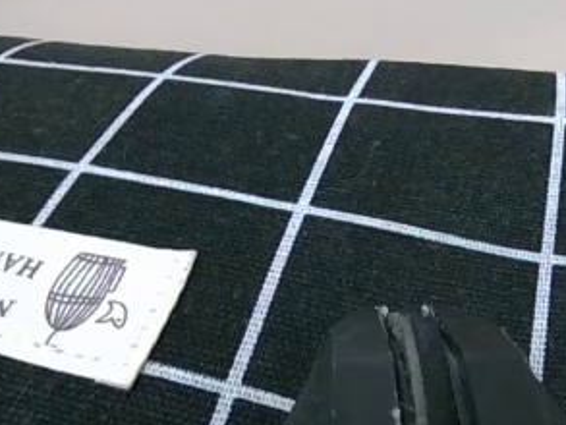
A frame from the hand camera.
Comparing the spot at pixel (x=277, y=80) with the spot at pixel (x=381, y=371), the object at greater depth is the spot at pixel (x=277, y=80).
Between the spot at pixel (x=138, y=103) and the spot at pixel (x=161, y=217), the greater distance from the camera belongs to the spot at pixel (x=138, y=103).
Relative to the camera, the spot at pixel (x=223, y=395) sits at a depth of 10.6 cm.
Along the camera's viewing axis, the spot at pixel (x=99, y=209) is 14.0 cm out.
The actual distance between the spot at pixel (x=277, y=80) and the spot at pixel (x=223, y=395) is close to 8.5 cm.
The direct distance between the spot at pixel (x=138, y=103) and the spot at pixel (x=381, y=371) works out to 10.8 cm.
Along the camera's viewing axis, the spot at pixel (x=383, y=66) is 17.1 cm out.
